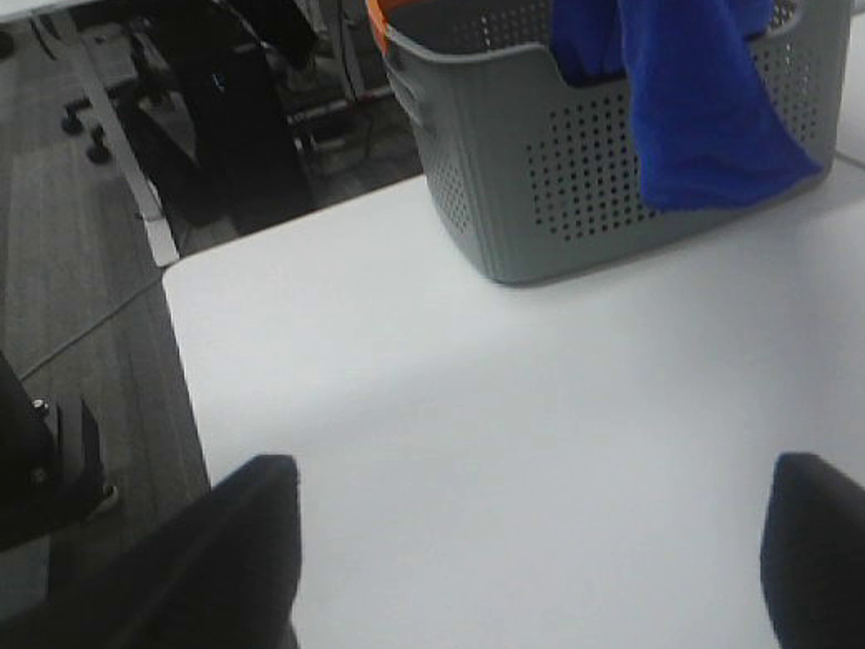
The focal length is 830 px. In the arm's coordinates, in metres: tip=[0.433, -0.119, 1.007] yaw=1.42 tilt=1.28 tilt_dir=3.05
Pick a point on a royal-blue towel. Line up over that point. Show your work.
Royal-blue towel: pixel (661, 4)
Spot straight below the gripper: below the picture
Gap right in the picture ≈ 0.061 m
Gap up in the picture ≈ 0.332 m
Picture right, in the arm's axes = (cos(yaw), sin(yaw)) = (cos(1.42), sin(1.42)) = (0.150, 0.989)
Picture up, in the arm's axes = (-sin(yaw), cos(yaw)) = (-0.989, 0.150)
Move = gap right × picture right + gap up × picture up = 0.061 × (0.150, 0.989) + 0.332 × (-0.989, 0.150) = (-0.319, 0.110) m
Goal = tip + move = (0.433, -0.119) + (-0.319, 0.110) = (0.114, -0.009) m
Length of the move = √((-0.319)² + 0.110²) = 0.337 m
Lined up to begin with (within 0.02 m)? 0.337 ≥ 0.02, so no
